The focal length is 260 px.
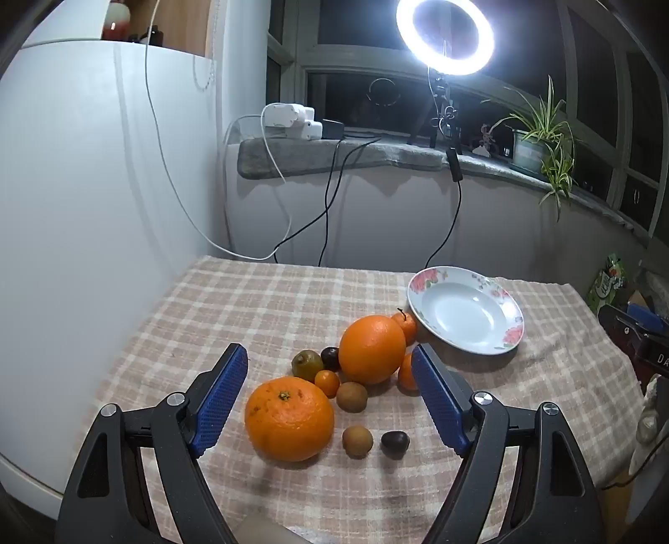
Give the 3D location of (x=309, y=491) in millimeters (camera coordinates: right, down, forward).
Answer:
(-16, 169, 153)

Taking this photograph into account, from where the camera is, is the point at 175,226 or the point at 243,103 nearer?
the point at 175,226

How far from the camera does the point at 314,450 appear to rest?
0.537ft

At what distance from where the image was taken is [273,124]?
46.7 cm

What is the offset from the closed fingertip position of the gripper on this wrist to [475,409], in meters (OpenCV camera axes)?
(0.048, 0.008, -0.064)

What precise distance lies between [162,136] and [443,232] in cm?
57.8

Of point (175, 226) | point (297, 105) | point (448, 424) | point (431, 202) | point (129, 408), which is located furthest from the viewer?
point (431, 202)

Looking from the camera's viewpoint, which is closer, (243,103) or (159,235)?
(159,235)

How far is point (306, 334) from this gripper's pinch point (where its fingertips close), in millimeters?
178

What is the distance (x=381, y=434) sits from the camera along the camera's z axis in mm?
200

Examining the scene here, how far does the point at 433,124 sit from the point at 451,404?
597 mm

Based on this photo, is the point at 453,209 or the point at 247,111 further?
the point at 247,111

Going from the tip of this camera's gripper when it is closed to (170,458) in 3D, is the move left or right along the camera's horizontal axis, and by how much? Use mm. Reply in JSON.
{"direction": "left", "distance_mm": 41}

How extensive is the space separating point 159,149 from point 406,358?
42.8cm

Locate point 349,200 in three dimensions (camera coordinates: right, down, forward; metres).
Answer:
(0.041, -0.163, 0.519)

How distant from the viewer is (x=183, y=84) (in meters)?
0.284

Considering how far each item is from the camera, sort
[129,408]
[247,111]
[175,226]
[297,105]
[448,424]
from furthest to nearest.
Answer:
[247,111], [297,105], [175,226], [129,408], [448,424]

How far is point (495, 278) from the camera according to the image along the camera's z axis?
421 millimetres

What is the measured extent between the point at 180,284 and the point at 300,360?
0.840 ft

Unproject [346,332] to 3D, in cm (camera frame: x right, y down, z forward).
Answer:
(1.6, 5.3, 24.5)

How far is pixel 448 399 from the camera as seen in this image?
74 millimetres

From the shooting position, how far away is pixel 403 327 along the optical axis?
11.09 inches

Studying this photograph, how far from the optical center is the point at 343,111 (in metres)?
1.053

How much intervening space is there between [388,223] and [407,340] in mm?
321

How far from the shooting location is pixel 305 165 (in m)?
0.476

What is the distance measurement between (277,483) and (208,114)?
22.48 inches

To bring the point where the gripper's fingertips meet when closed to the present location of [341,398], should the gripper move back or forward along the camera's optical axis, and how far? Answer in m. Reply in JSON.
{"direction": "forward", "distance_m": 0.088}
